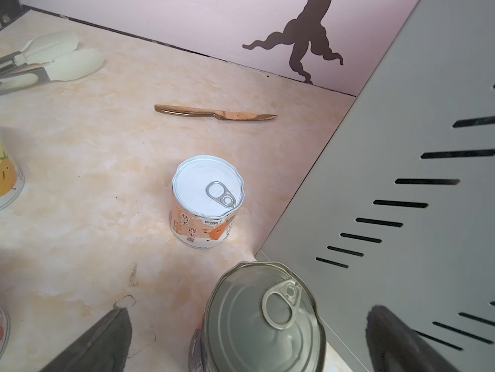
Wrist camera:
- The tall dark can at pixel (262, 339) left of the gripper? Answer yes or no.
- No
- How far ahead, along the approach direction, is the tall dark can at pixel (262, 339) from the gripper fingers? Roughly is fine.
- Approximately 0.03 m.
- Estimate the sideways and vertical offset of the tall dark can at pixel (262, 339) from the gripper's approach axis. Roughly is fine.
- 0.01 m to the right; 0.05 m down.
